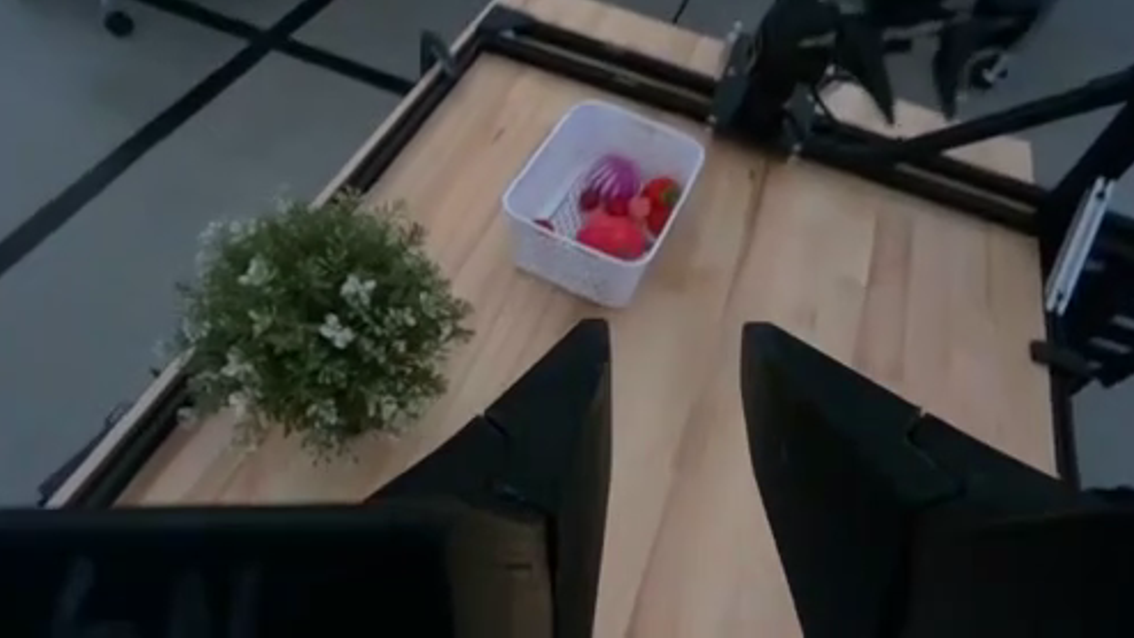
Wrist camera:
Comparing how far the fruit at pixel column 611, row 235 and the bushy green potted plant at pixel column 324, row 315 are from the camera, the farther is the fruit.
